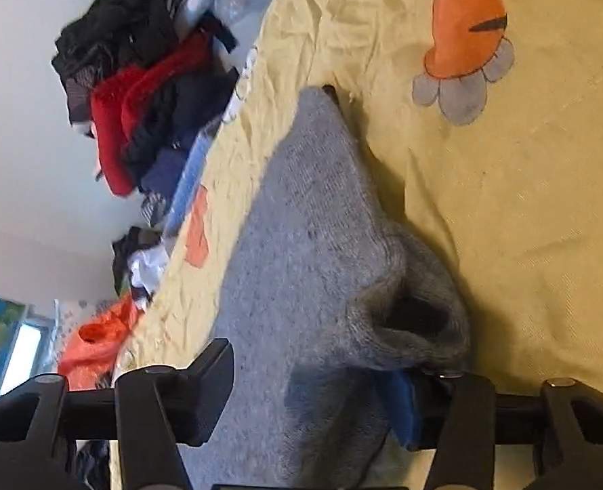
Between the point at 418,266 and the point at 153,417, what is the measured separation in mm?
89

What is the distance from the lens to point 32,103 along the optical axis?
2.338 m

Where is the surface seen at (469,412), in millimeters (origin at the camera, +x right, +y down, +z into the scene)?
(29, 29, 81)

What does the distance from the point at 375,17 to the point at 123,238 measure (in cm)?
290.7

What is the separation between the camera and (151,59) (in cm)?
172.9

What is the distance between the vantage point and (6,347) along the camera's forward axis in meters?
2.365

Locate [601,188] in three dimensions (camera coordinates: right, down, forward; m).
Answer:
(0.069, -0.013, 0.101)

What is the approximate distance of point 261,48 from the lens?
1.746 ft

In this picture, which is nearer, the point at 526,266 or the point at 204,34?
the point at 526,266

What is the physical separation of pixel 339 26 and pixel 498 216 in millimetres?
228

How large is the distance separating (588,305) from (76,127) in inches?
89.17

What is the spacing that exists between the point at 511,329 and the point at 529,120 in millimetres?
59

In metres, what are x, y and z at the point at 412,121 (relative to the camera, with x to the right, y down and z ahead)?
(0.044, -0.049, 0.192)

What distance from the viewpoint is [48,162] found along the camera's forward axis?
2595mm

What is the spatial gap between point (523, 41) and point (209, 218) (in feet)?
1.587

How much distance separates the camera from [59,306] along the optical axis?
8.046ft

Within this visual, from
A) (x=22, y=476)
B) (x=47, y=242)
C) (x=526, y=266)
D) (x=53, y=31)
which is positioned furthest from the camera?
(x=47, y=242)

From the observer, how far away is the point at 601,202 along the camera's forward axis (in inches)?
3.94

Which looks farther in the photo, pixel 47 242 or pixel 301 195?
pixel 47 242

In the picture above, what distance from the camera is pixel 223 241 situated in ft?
1.673

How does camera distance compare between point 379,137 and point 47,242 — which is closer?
point 379,137

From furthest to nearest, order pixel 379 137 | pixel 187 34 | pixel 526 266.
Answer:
pixel 187 34
pixel 379 137
pixel 526 266

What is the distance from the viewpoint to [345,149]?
0.675ft
